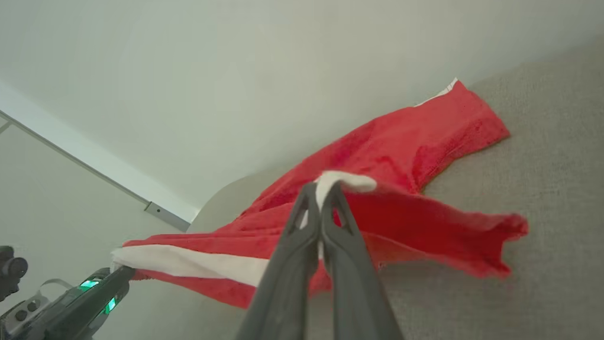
Operator: How do the spot at pixel (410, 292) and the spot at pixel (357, 75) compare, which is closer to the camera?
Robot: spot at pixel (410, 292)
Operator: Depth check: which is nearer the camera, the spot at pixel (254, 107) or the spot at pixel (516, 297)?
Robot: spot at pixel (516, 297)
Operator: How far from the camera would you say the spot at pixel (189, 111) is? Use meters. No need to be exact. Leave out the unit.
Robot: 0.76
Operator: Compute the depth of the spot at pixel (81, 74) in camera coordinates. Use meters. No need to be exact. Leave out the unit.
Robot: 0.82
Operator: 2 m: is the spot at pixel (202, 167) farther than that from the camera?
Robot: No.
Operator: Q: distance between the spot at pixel (202, 167) and the spot at pixel (410, 292)? Use meters. No need to be exact. Leave out the unit.
Robot: 0.83
